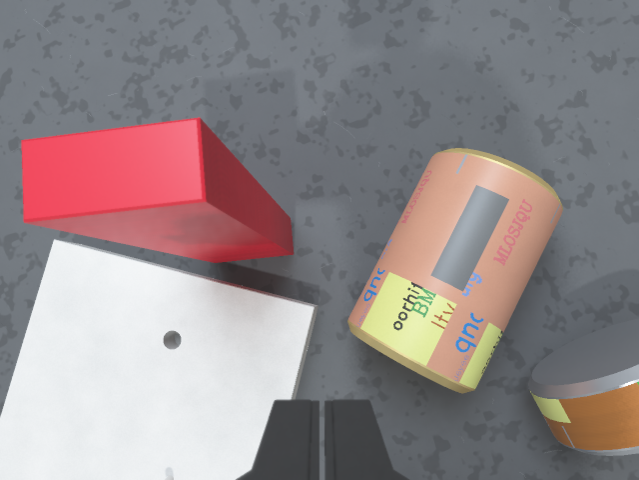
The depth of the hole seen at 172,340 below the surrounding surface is 0.7 in.
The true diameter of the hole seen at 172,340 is 0.4 in.
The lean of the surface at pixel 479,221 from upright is 83°.
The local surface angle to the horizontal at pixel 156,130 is 1°.
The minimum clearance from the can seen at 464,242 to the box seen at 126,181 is 1.9 in.
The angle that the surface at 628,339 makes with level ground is 90°.
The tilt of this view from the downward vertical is 8°.
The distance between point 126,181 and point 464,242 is 6.1 in.
